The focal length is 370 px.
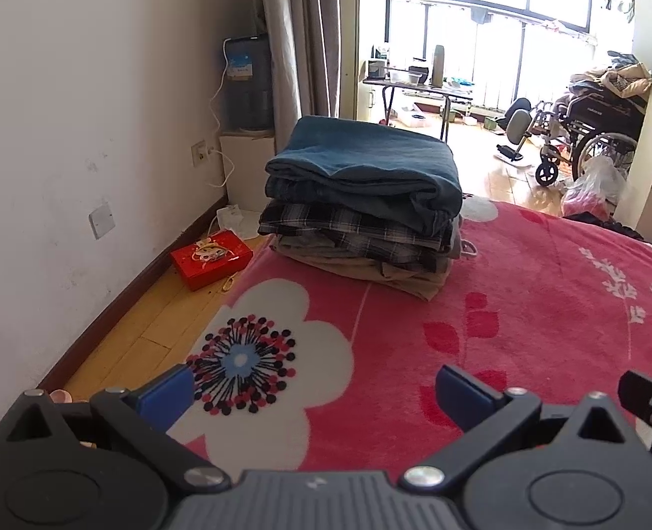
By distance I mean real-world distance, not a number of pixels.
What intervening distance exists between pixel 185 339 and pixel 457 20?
3760 mm

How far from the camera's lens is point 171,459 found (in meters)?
0.063

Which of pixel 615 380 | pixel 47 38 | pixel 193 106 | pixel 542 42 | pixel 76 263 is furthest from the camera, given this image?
pixel 542 42

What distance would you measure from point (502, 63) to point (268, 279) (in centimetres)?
380.5

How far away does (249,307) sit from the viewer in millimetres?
486

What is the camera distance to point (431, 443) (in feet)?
1.101

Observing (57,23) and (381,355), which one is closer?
(381,355)

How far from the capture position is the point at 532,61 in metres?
2.992

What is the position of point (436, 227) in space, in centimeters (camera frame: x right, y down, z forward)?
(12.7, -4.4, 42.0)

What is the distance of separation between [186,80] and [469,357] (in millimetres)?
1265

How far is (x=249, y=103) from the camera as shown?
5.000 ft

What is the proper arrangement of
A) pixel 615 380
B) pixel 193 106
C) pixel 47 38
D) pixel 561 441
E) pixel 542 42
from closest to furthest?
pixel 561 441, pixel 615 380, pixel 47 38, pixel 193 106, pixel 542 42

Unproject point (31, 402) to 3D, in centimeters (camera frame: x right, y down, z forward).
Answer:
(-7.6, 3.5, 7.0)

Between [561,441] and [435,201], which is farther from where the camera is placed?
[435,201]

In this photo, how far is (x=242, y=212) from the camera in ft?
5.026

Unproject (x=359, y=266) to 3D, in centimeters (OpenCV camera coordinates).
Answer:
(4.3, 0.1, 48.0)

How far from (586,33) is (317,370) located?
4367 millimetres

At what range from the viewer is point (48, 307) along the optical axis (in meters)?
0.796

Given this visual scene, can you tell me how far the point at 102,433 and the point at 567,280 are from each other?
646 mm

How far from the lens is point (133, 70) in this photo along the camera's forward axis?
36.07 inches

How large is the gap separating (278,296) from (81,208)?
0.725 meters

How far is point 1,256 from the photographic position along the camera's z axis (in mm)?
638

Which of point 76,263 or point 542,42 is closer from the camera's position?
point 76,263
